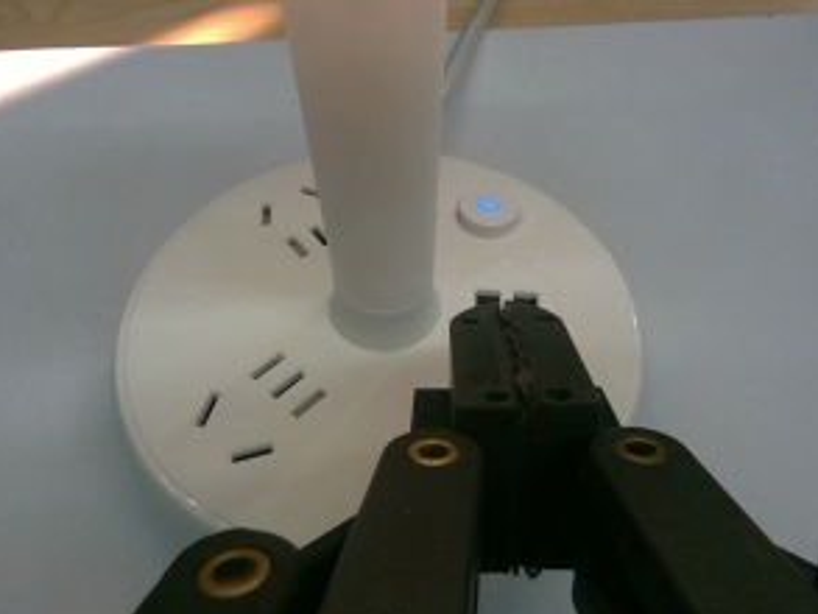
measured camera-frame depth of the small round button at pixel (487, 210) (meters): 0.153
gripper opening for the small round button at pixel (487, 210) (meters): 0.015
